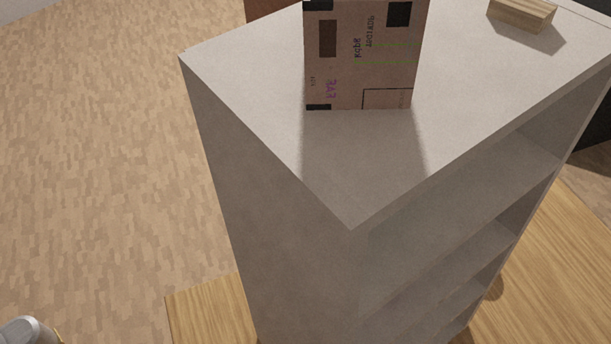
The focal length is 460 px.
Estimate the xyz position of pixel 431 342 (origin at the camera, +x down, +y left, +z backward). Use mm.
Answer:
(272, -202, -734)

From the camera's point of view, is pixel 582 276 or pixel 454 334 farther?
pixel 582 276

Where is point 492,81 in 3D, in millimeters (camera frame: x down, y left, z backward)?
(-62, -128, -314)

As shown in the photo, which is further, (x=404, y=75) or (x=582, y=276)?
(x=582, y=276)

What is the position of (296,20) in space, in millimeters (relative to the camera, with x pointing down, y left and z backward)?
(-122, 7, -372)

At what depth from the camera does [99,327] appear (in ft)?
5.071

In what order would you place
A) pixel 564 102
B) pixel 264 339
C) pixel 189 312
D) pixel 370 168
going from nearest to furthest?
pixel 370 168 < pixel 564 102 < pixel 264 339 < pixel 189 312

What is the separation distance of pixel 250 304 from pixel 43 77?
7.714ft

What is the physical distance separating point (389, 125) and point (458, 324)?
0.575m

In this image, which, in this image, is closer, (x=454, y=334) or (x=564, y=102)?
(x=564, y=102)

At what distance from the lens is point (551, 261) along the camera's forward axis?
83.7 cm

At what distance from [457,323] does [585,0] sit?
1.486m

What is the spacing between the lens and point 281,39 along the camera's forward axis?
355 mm

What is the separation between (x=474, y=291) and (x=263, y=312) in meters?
0.297

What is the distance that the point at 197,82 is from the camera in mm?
335

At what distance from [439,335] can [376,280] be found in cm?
44.4

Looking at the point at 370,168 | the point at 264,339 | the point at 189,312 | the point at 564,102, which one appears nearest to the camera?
the point at 370,168

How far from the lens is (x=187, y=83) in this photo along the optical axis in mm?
358

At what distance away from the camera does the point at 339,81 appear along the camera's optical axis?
281mm

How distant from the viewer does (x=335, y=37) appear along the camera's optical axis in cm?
25.8

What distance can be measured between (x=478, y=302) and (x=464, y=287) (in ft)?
0.177

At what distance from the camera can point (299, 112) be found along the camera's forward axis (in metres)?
0.300

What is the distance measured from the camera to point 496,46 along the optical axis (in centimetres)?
34.1
